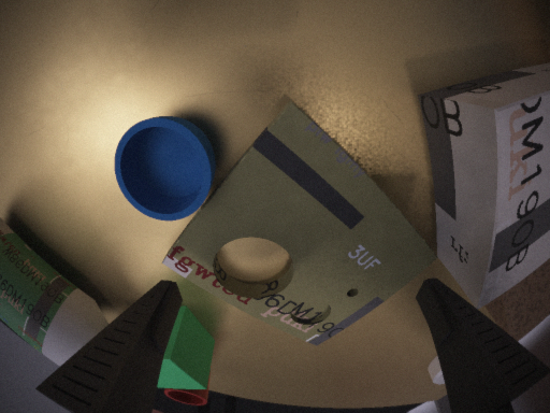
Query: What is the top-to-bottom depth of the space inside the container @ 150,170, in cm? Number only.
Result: 1.3
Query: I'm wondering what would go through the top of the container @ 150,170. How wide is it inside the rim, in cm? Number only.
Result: 3.3
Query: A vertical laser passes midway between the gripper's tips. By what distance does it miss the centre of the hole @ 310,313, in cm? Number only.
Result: 4.0
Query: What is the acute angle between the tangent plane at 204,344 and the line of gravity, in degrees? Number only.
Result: 0
